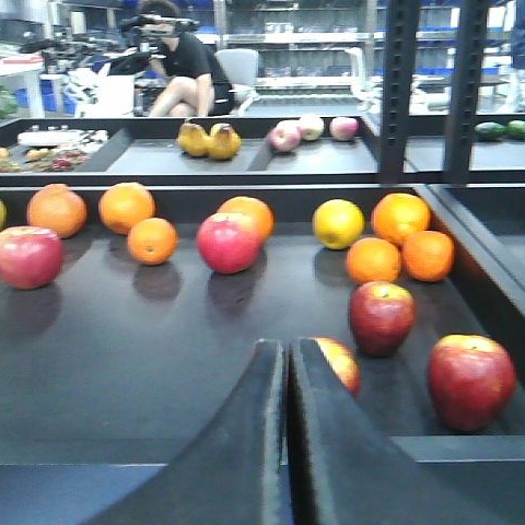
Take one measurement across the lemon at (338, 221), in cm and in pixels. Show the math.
Real span ≈ 8.3 cm
Opposite edges: (320, 240), (356, 205)
Span in pixels = √((356 − 320)² + (240 − 205)²) = 50 px
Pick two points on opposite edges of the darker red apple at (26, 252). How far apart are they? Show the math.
Real span ≈ 9.0 cm
Opposite edges: (26, 226), (26, 289)
Span in pixels = 289 − 226 = 63 px
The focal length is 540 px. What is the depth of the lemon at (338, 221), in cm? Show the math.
Distance = focal length × real span / span in pixels = 540 × 8.3 / 50 = 89.6 cm
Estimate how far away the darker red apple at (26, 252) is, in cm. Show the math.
Distance = focal length × real span / span in pixels = 540 × 9.0 / 63 = 77.1 cm
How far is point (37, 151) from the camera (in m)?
1.571
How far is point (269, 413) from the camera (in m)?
0.066
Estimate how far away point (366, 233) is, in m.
0.933
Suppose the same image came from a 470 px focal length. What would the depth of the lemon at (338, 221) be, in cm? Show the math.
Distance = focal length × real span / span in pixels = 470 × 8.3 / 50 = 78.0 cm
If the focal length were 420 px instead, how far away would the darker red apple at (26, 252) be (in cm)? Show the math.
Distance = focal length × real span / span in pixels = 420 × 9.0 / 63 = 60.0 cm
